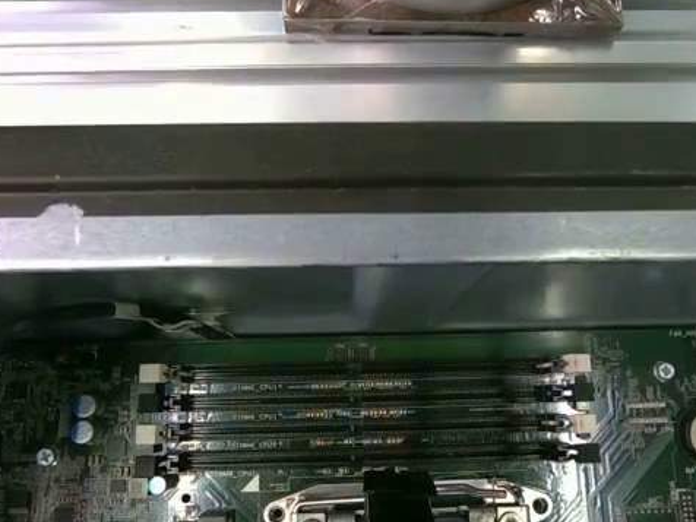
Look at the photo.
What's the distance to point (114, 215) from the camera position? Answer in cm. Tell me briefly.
Roughly 7.4 cm from the viewpoint.
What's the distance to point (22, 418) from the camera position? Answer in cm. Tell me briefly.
Roughly 21.4 cm from the viewpoint.
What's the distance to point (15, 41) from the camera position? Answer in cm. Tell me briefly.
Roughly 27.5 cm from the viewpoint.
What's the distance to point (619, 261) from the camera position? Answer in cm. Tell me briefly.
Roughly 7.3 cm from the viewpoint.
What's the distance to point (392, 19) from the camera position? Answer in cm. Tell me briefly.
Roughly 27.0 cm from the viewpoint.
